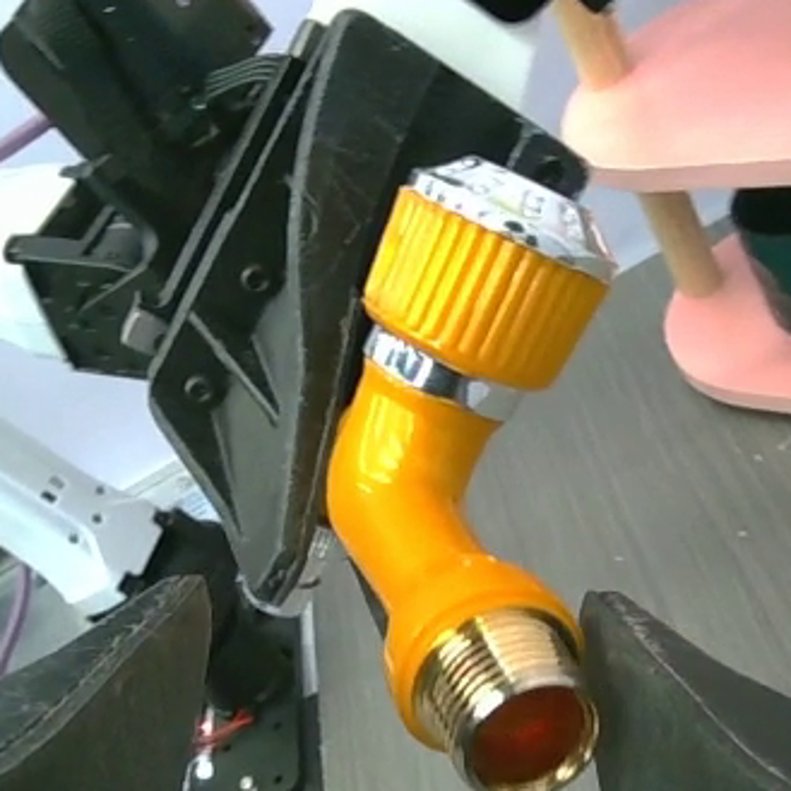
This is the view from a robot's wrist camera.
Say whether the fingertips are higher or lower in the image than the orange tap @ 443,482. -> lower
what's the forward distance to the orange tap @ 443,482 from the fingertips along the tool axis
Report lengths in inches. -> 0.6in
